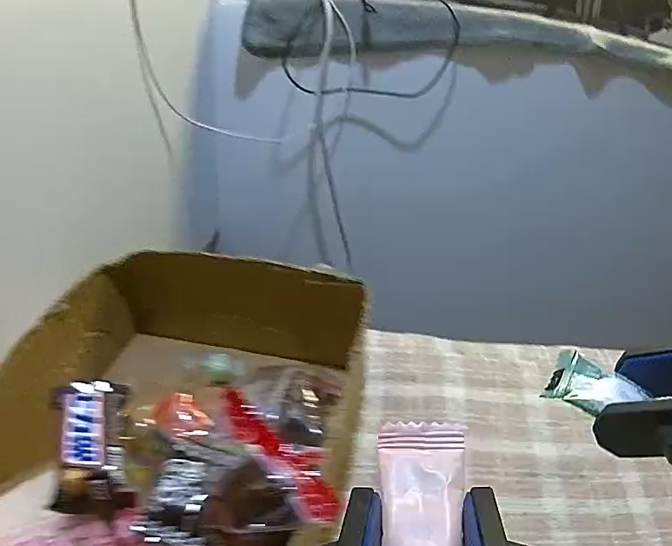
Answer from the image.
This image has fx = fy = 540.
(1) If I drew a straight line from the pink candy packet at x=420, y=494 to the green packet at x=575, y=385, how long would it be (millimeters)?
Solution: roughly 67 millimeters
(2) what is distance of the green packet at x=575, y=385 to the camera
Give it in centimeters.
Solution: roughly 15.1 centimeters
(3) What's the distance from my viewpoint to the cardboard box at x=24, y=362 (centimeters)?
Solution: roughly 24.9 centimeters
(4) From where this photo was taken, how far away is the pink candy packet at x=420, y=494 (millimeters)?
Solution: roughly 118 millimeters
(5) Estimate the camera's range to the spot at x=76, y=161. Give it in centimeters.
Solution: roughly 38.4 centimeters
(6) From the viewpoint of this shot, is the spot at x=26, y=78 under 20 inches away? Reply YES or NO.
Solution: YES
